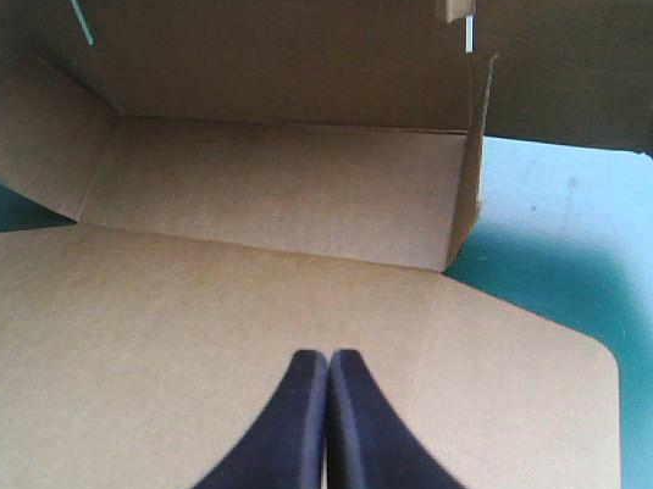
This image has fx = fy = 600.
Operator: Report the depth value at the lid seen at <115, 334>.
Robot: 36.0 cm
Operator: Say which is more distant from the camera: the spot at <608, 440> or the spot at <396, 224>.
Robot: The spot at <396, 224>
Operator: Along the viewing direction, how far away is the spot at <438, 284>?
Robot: 36.1 cm
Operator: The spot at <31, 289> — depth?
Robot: 39.3 cm
